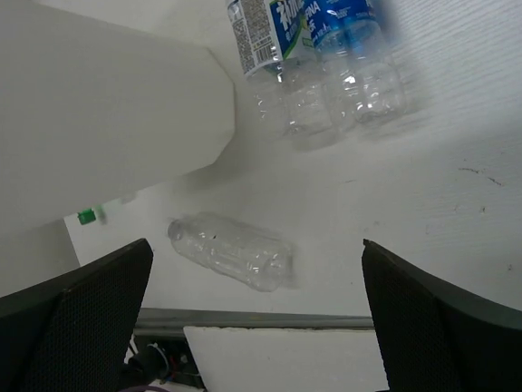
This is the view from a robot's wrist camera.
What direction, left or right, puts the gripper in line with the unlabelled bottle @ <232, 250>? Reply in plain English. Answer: Relative to the end effector, the unlabelled bottle @ <232, 250> falls on the left.
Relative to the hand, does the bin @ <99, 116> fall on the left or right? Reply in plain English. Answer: To bring the tool in line with the bin @ <99, 116>, nudge it left.
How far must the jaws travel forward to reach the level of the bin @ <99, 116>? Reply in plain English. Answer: Measured along the approach axis, the fingertips are short of the bin @ <99, 116> by 160 millimeters.
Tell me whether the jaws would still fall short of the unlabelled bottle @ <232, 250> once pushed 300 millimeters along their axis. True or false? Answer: false
